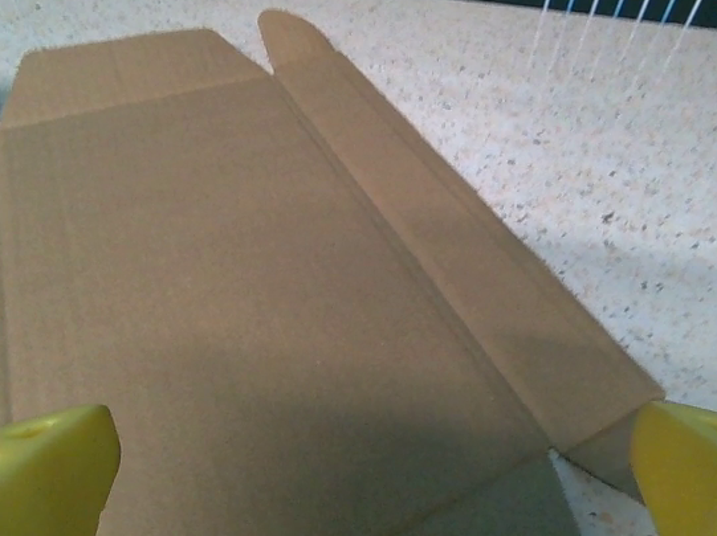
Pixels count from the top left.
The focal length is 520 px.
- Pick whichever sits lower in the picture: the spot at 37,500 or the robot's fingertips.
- the spot at 37,500
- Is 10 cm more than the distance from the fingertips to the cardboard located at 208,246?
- no
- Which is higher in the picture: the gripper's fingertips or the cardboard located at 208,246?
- the cardboard located at 208,246
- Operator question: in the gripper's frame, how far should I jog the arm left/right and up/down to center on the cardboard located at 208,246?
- left by 7.2 cm, down by 3.4 cm
